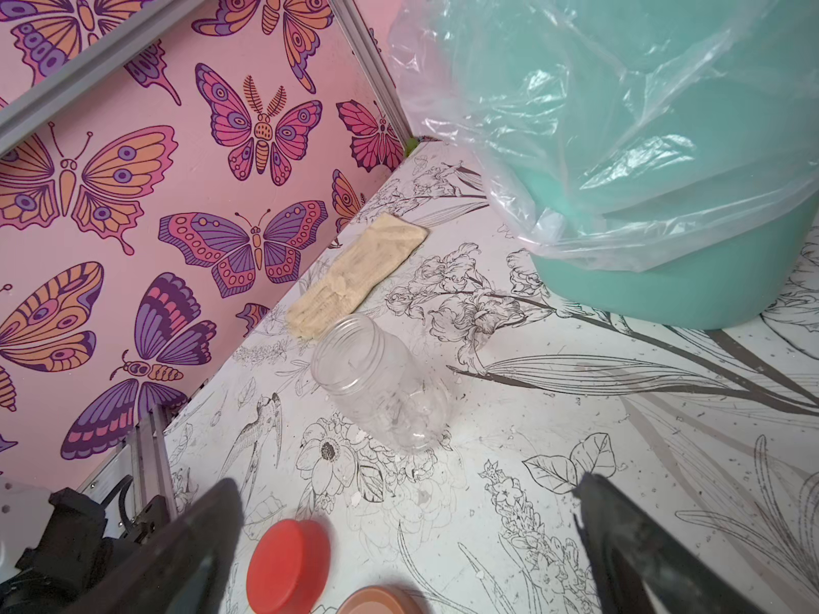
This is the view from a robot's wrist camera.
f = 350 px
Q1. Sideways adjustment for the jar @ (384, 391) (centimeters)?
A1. 2.0 cm left

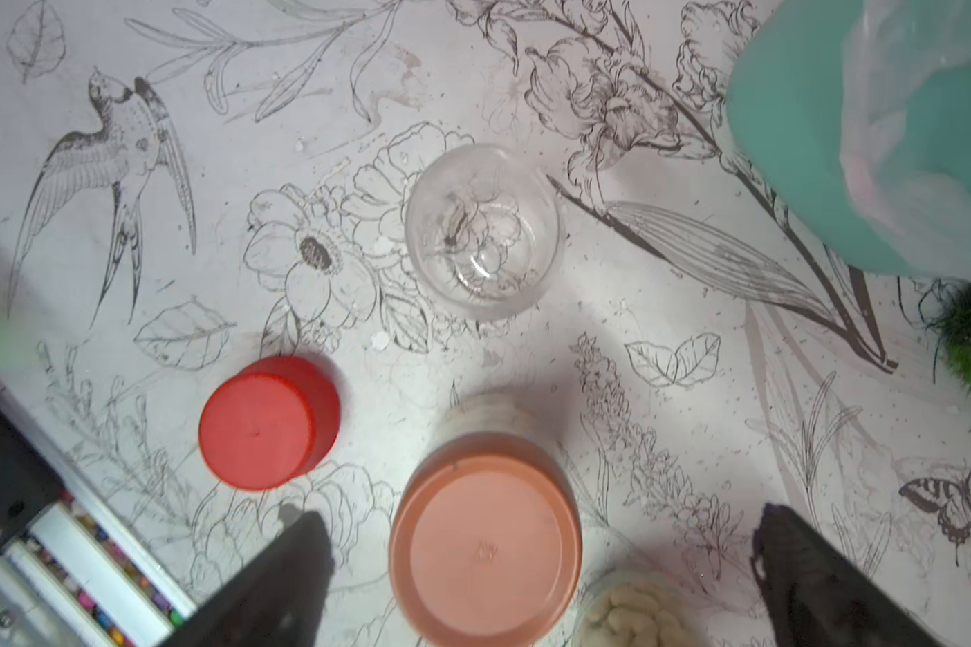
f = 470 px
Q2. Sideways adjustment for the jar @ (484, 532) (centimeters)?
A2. 2.7 cm left

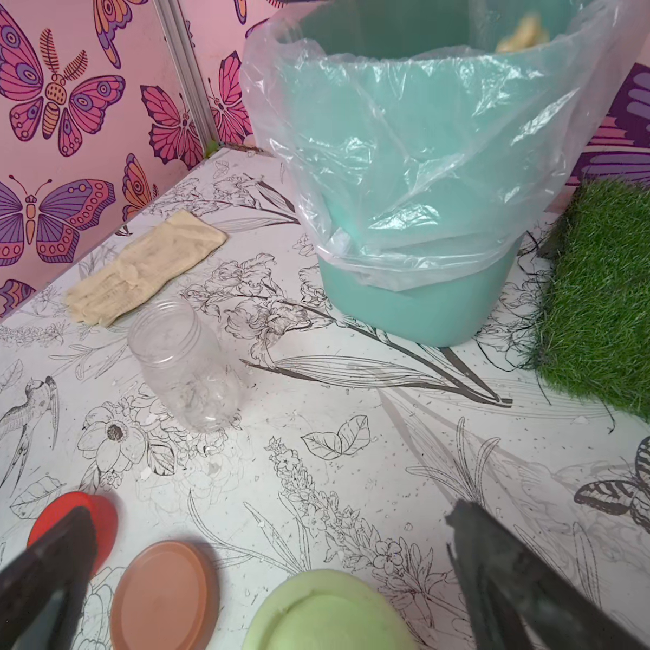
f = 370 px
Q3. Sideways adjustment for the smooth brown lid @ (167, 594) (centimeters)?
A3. 8.3 cm left

